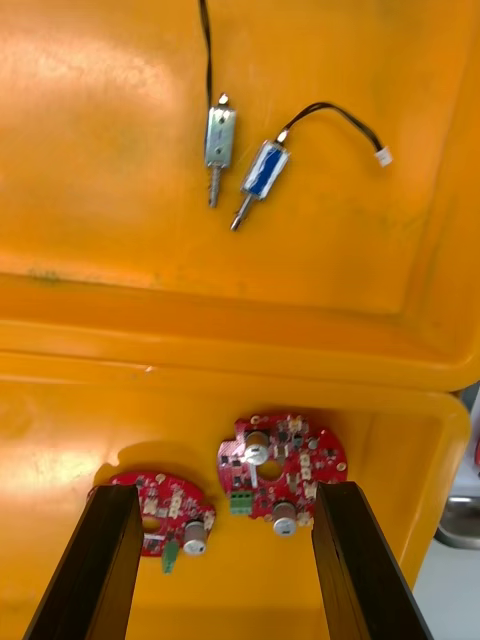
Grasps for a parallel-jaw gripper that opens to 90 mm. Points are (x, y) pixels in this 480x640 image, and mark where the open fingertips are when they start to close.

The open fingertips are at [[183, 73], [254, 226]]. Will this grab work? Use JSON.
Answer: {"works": false, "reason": "blocked"}

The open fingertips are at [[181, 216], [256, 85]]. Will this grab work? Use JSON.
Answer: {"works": true}

